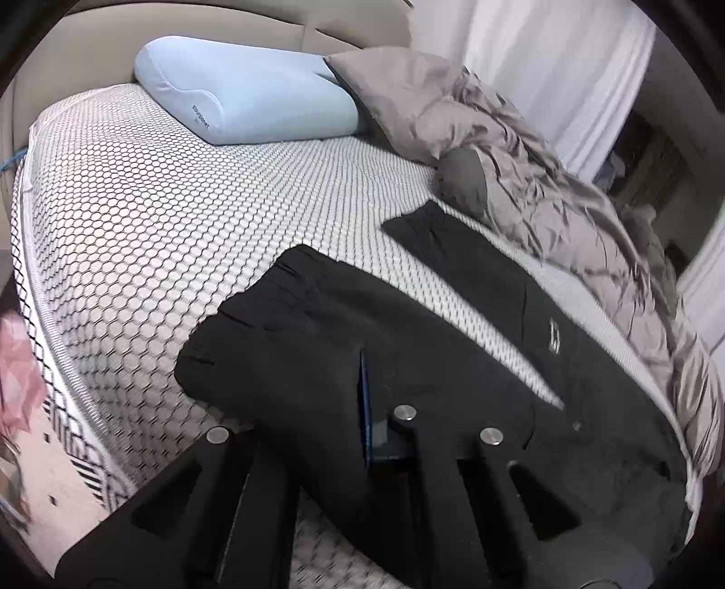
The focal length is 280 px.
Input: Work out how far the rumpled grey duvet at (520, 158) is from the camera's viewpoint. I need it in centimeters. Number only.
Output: 61.5
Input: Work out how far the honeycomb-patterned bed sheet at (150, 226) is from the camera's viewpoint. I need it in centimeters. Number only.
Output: 17.4
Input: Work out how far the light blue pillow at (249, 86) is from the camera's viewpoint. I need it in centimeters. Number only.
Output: 32.0
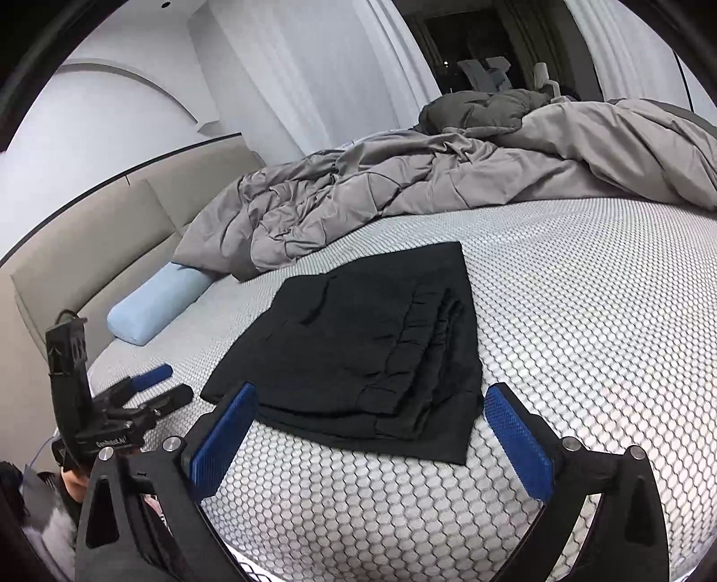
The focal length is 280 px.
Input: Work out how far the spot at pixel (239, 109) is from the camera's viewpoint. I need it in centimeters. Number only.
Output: 162.1
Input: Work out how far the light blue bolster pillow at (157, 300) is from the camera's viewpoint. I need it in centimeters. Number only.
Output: 75.6
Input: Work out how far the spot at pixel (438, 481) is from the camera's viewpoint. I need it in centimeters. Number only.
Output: 16.1
